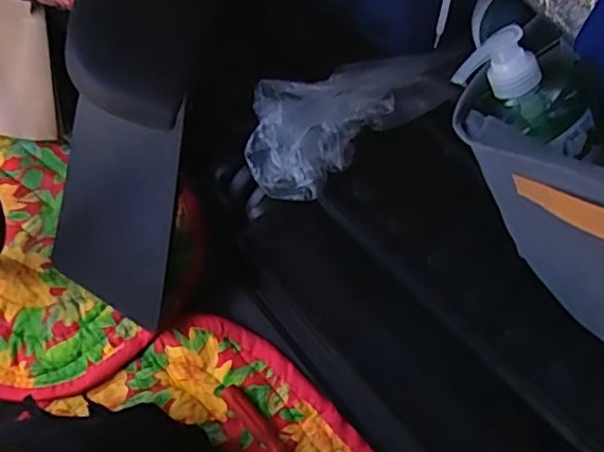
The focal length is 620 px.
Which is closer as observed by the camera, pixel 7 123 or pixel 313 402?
pixel 313 402

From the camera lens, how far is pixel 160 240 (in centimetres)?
68.5

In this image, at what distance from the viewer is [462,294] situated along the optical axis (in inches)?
22.49

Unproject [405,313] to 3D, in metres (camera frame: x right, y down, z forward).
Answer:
(0.102, 0.086, 0.599)

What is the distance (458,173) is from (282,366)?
0.306 metres

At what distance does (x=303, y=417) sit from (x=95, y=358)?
0.254 m

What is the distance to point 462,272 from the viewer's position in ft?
1.857

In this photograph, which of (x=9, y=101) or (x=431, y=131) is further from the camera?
(x=9, y=101)

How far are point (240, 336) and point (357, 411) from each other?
0.165m

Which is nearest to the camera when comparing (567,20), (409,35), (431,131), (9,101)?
(567,20)

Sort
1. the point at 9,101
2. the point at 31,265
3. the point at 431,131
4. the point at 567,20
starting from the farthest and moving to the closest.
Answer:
the point at 9,101 → the point at 31,265 → the point at 431,131 → the point at 567,20

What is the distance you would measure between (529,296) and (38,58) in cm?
70.8

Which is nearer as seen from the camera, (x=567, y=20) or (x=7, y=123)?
(x=567, y=20)

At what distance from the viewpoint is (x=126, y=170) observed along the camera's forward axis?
661 mm

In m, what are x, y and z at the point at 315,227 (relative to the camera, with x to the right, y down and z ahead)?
(0.013, 0.001, 0.591)

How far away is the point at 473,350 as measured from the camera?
0.580m

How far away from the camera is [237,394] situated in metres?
0.694

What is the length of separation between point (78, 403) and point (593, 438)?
0.543 meters

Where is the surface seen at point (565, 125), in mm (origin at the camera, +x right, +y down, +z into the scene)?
(198, -76, 458)

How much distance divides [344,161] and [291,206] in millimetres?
71

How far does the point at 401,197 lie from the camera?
0.573 metres

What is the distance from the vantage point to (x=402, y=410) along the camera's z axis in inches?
24.81

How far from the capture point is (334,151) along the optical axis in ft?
1.966
